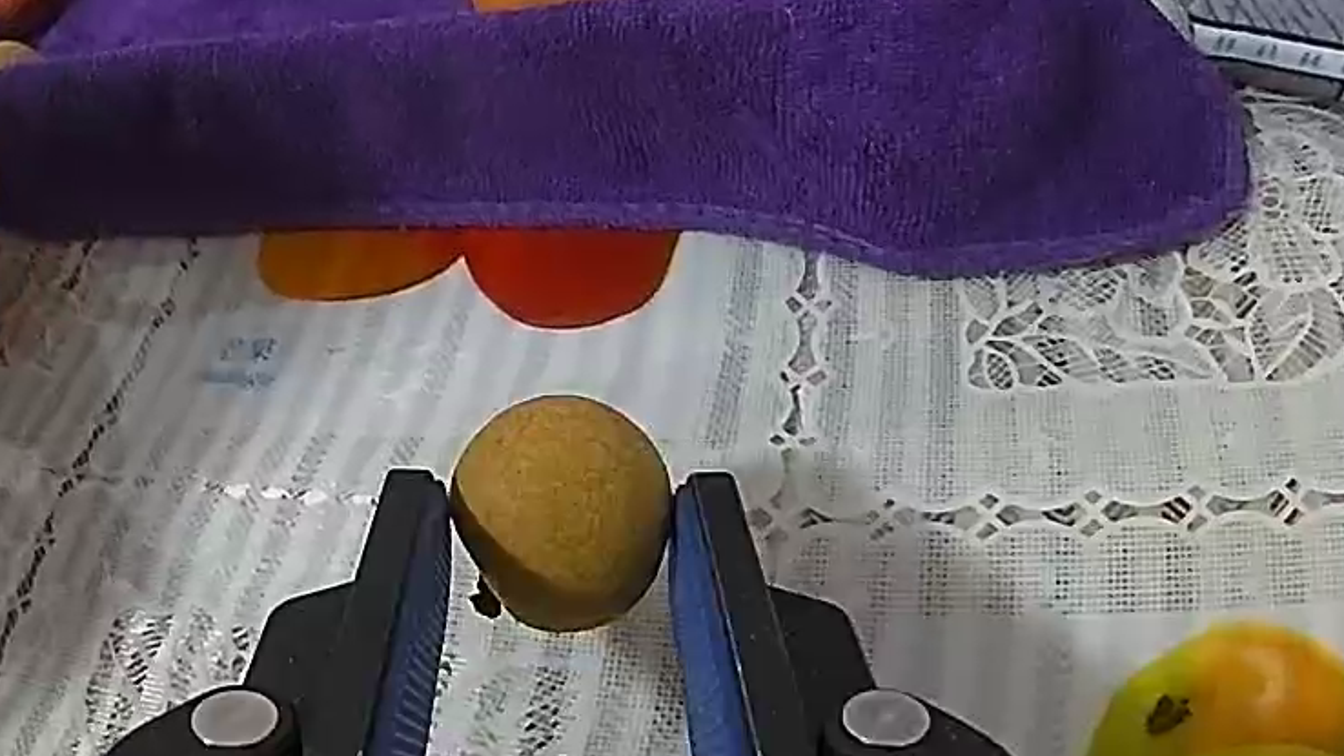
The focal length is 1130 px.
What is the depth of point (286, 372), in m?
0.190
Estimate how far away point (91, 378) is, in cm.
20.1
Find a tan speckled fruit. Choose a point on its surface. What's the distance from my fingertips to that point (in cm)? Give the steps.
Where the fingertips would meet: pixel (568, 530), depth ~ 12.9 cm
Tan speckled fruit: pixel (561, 512), depth ~ 11.0 cm
Ahead = object depth - fingertip depth = 11.0 - 12.9 = -1.9 cm
Right of the fingertips ~ -0.1 cm
Down from the fingertips ~ -0.7 cm
Straight-line distance = sqrt(ahead**2 + right**2 + down**2) = sqrt((-1.9)**2 + (-0.1)**2 + (-0.7)**2) = 2.0 cm
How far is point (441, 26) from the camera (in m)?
0.181
